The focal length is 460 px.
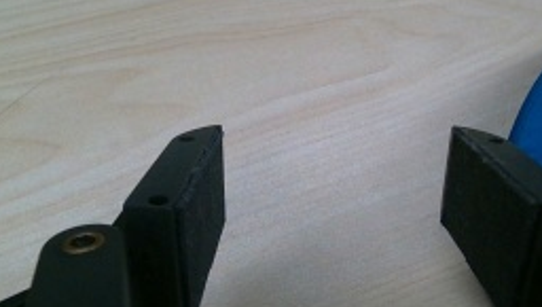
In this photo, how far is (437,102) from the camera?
0.15 metres

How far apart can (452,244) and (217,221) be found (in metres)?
0.07

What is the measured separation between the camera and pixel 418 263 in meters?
0.13

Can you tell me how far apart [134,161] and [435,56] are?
11.1 cm

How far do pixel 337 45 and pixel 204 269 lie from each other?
0.11 m

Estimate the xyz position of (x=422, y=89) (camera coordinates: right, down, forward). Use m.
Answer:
(0.053, -0.022, 0.158)

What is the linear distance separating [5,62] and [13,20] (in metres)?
0.02

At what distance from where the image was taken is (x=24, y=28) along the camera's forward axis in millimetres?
175

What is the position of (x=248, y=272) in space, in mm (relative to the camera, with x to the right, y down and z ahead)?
(-6, 33, 127)

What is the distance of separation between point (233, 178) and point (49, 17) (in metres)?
0.10

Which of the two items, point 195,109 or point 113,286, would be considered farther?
point 195,109

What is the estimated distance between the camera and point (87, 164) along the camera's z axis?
0.15 meters

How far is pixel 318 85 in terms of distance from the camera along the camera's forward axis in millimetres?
160

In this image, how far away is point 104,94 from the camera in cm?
15.9

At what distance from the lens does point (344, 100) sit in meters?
0.16

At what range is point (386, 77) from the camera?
16.1 cm

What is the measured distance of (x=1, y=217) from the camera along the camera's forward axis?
0.14 meters

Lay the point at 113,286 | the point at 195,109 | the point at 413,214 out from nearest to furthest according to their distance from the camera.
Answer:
the point at 113,286, the point at 413,214, the point at 195,109

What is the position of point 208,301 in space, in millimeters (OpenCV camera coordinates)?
(-16, 40, 124)

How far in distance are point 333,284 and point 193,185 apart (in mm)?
60

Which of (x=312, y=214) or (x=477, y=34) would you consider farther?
(x=477, y=34)

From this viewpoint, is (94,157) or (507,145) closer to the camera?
(507,145)

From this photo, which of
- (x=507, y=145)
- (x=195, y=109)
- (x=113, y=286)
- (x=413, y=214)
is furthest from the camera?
(x=195, y=109)
